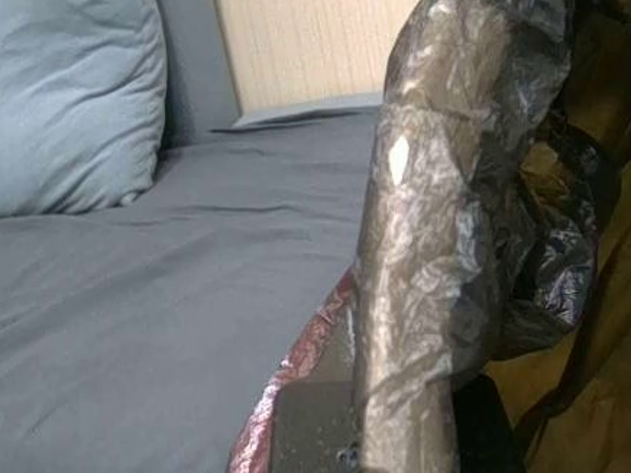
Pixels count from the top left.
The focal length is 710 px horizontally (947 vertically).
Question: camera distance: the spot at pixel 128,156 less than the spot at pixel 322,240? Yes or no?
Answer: No.

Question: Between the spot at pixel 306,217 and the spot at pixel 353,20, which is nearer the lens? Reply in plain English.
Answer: Looks like the spot at pixel 306,217.

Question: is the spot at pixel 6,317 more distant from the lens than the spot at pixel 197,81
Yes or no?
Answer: No.

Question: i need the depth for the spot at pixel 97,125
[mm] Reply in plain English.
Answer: The depth is 1042 mm.

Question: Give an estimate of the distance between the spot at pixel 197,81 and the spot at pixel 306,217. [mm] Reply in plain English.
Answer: It comes to 462 mm.

